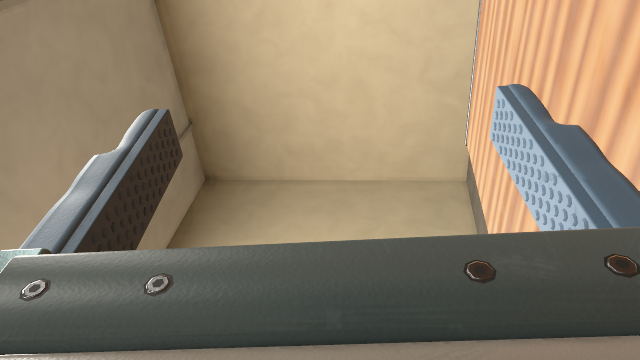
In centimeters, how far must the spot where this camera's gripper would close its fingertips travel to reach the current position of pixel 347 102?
552.9

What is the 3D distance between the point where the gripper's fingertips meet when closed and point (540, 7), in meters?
0.420

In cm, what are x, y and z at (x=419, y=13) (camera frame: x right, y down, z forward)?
(105.5, -176.5, 489.4)

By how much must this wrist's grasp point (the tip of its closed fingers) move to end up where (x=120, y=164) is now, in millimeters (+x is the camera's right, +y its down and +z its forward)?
(-61, 16, -31)

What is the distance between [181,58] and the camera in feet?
18.226

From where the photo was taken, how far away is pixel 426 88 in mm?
5368

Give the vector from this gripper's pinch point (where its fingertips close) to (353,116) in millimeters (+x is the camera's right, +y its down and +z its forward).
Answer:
(410, -764, 5541)

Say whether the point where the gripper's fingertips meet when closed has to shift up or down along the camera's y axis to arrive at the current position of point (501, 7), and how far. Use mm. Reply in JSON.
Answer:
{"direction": "up", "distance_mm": 224}

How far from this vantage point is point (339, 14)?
5009 millimetres

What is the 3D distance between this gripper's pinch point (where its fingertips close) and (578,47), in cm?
31.4

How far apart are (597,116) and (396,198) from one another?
5574mm

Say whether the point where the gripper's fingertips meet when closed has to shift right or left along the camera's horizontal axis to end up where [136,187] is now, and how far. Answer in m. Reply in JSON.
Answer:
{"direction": "left", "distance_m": 0.056}

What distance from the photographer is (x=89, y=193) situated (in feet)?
0.393

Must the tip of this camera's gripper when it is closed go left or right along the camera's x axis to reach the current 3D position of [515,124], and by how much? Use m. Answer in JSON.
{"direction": "right", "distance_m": 0.054}

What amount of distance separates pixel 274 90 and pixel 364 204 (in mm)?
1801

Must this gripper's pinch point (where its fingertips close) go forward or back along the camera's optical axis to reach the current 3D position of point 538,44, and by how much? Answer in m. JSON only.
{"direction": "forward", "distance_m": 0.323}

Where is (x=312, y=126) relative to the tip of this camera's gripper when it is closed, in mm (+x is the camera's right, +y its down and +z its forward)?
(-99, -659, 5699)

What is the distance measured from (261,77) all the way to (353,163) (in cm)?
162.7

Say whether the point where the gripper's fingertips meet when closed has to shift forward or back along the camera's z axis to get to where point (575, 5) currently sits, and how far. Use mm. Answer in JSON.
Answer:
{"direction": "forward", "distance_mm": 224}

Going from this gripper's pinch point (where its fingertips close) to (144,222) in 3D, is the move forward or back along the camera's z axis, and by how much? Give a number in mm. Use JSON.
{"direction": "back", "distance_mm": 27}
